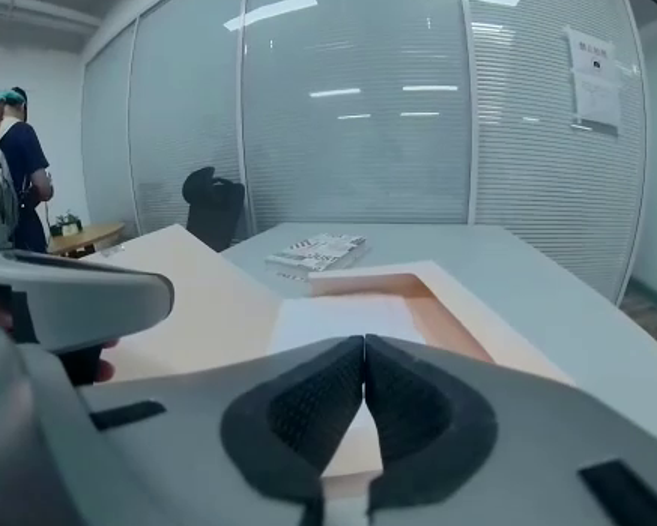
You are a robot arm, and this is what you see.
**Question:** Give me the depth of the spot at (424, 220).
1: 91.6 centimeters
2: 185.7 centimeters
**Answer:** 1

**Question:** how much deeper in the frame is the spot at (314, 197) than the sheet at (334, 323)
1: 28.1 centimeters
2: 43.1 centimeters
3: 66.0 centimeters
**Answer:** 3

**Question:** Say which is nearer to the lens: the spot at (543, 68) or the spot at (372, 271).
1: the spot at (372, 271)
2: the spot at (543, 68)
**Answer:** 1

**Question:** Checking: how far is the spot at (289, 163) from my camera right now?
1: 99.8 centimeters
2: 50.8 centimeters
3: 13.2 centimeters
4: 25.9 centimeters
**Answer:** 1

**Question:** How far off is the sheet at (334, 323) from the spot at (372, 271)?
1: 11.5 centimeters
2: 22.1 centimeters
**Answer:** 1

